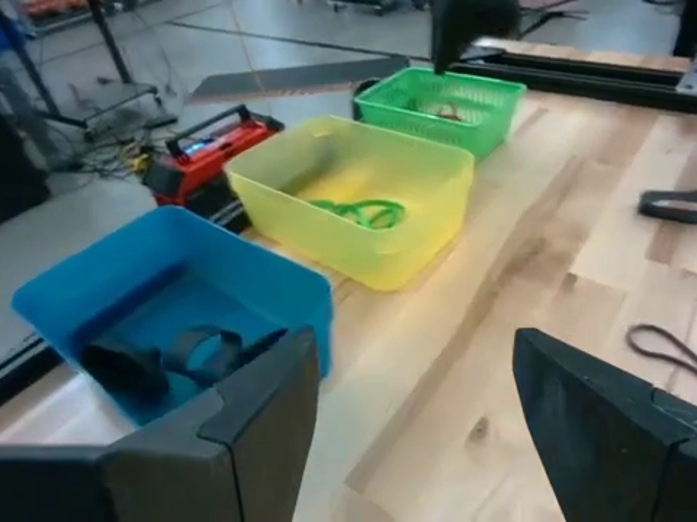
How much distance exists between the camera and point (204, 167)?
5.232 ft

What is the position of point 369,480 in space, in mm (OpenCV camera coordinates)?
(12, 119, 252)

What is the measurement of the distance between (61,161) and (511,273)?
2870 millimetres

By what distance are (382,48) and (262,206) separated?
11.303 feet

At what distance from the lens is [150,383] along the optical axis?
316 mm

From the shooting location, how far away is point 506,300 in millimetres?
336

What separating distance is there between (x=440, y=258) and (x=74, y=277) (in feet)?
0.886

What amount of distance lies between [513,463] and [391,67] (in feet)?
10.704

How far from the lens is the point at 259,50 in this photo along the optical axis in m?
3.872

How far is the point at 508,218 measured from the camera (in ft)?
1.342

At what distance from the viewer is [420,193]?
0.429 meters

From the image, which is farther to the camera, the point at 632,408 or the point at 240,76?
the point at 240,76

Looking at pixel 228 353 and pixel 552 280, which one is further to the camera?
pixel 552 280

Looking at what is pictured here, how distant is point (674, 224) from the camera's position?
37.3 centimetres

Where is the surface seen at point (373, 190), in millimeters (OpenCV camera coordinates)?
(26, -70, 467)

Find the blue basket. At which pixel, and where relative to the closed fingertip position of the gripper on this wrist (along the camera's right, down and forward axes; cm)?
(170, 312), offset (-15.4, 2.0, 26.4)

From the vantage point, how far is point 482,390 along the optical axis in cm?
28.4

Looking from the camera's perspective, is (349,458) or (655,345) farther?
(655,345)
